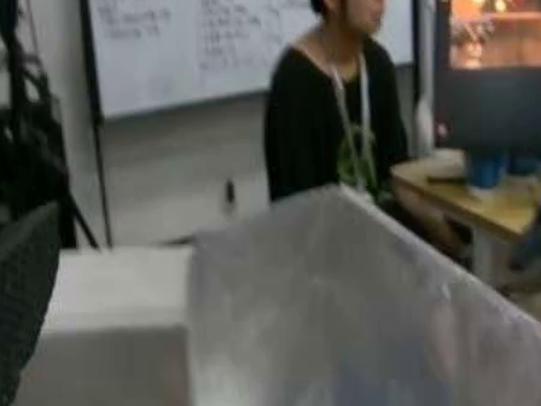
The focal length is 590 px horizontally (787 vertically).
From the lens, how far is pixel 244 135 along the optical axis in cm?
285.3

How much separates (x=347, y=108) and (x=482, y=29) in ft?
2.097

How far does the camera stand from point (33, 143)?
5.946 feet

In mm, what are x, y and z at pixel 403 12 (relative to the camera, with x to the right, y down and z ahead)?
(654, -699, 2890)

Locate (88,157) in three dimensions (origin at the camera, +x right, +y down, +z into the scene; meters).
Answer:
(-0.785, -0.145, 2.508)

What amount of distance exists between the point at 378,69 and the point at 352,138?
192 millimetres

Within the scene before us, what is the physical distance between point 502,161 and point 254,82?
1521 millimetres

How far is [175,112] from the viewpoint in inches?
105.49

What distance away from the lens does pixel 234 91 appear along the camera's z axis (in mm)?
2598

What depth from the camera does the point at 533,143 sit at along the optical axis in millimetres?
1179

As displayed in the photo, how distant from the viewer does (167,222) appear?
109.77 inches

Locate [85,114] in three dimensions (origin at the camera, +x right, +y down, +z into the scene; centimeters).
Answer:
(-78.9, -28.2, 247.0)

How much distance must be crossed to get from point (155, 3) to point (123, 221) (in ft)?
2.549

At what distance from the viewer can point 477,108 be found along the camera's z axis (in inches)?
46.74

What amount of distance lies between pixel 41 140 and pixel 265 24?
1127 mm

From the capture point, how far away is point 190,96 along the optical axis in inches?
99.07

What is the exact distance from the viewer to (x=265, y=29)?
102.50 inches
